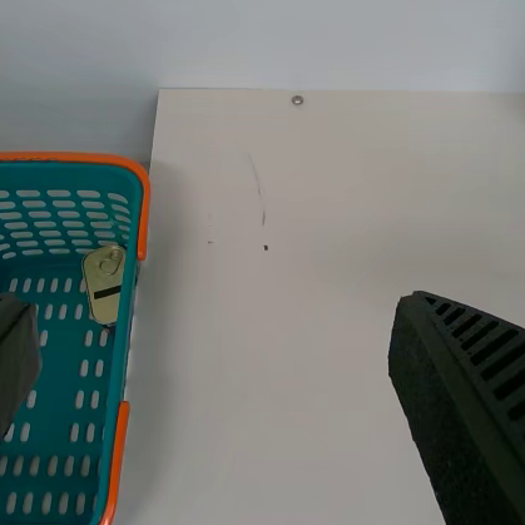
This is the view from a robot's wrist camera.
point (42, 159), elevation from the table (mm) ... 42
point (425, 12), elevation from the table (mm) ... 106
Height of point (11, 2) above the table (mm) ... 110
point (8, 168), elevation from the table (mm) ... 33
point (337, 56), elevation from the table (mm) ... 50
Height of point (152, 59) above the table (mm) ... 42
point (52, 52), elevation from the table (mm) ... 50
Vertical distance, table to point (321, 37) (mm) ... 74
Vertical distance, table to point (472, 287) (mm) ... 0
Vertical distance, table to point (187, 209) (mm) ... 0
